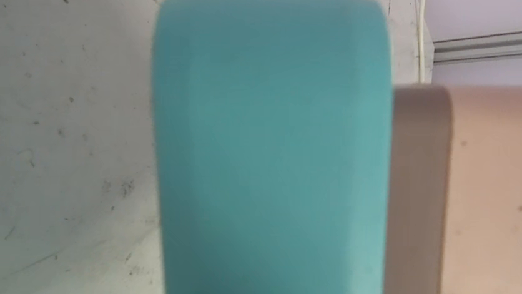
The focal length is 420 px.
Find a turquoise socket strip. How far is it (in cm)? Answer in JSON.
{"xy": [271, 64], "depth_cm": 5.2}
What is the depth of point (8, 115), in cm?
13.6
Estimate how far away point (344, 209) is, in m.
0.06
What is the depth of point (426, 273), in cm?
7.4
